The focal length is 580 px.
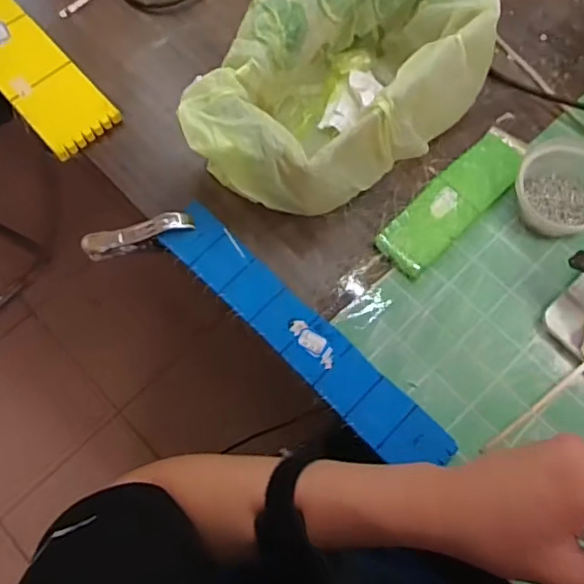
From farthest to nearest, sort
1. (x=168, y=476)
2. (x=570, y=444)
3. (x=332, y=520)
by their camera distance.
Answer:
(x=168, y=476) → (x=332, y=520) → (x=570, y=444)

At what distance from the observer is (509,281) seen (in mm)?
568

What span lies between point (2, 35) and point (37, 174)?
0.59m

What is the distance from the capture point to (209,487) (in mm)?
407

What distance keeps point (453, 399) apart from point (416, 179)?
0.23 meters

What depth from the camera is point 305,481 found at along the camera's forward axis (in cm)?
38.7

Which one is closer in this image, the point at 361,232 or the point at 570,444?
the point at 570,444

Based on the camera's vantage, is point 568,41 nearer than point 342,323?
No

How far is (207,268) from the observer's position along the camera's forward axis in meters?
0.57

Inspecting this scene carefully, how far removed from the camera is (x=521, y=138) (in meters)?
0.61

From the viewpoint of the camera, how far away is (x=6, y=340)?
1286mm

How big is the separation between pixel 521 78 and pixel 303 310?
0.36 metres

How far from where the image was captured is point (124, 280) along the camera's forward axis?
1273mm

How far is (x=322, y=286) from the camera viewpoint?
568 mm

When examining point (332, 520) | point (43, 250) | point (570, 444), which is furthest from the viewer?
point (43, 250)

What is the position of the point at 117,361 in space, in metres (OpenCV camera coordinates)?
(-0.376, 0.149, 1.243)

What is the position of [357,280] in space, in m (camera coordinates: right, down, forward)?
(0.064, -0.012, 0.568)

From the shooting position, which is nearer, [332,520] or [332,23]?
[332,520]

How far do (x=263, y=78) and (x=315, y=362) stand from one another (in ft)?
0.90

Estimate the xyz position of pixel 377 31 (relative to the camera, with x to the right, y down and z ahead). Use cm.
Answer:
(9.1, -27.8, 61.4)

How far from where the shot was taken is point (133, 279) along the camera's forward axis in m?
1.27

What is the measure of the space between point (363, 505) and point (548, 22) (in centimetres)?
58.6

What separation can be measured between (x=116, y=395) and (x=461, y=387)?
0.87m
